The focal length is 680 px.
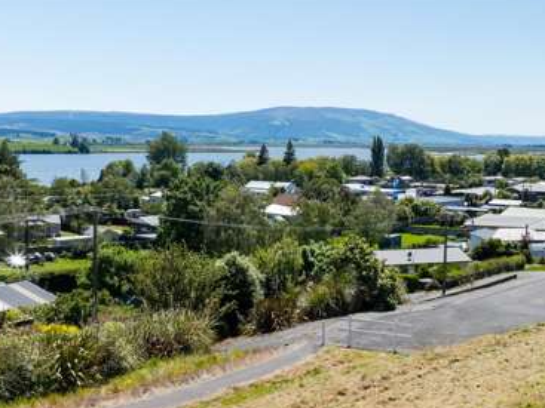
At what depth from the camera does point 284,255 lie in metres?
37.9

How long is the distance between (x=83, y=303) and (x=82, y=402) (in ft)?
50.8

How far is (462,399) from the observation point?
50.3 feet

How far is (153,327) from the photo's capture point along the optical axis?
1032 inches

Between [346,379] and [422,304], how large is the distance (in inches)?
665

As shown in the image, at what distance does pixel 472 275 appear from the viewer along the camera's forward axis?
151 feet

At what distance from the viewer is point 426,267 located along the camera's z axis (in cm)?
4849

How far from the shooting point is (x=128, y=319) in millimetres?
27574

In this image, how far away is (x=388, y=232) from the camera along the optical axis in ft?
221

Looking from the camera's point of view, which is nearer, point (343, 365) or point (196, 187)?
point (343, 365)

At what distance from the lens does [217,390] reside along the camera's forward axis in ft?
69.3

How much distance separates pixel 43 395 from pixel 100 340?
111 inches

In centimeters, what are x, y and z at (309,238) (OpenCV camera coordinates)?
(311, 284, 5611)

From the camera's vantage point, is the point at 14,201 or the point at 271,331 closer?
the point at 271,331

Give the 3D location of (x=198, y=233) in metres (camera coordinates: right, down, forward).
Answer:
(-5.64, 2.29, 52.38)

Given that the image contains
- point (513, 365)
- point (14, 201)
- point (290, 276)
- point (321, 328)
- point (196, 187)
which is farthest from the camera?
point (14, 201)

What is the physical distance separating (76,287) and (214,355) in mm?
27049

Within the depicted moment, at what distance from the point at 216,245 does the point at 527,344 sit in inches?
1277

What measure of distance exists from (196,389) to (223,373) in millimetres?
1965

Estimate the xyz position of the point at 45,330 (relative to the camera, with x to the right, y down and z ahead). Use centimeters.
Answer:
(-958, 535, 2939)

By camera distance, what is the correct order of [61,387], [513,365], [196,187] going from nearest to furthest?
1. [513,365]
2. [61,387]
3. [196,187]

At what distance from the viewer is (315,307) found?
3435cm

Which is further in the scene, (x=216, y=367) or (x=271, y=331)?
(x=271, y=331)
